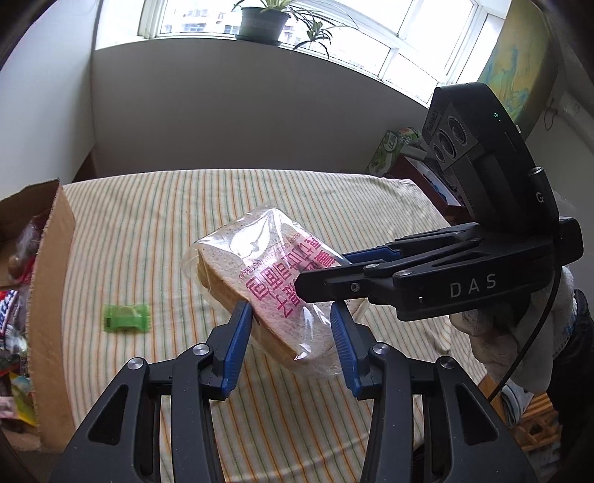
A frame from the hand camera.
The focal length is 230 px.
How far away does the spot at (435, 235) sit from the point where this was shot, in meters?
0.114 m.

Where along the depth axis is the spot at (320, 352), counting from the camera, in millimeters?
107 mm.

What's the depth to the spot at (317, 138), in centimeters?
73.0 cm.

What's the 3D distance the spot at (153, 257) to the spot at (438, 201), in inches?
32.7 in.

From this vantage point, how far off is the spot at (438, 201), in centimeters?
67.9 cm.

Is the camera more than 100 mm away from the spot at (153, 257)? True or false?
True.

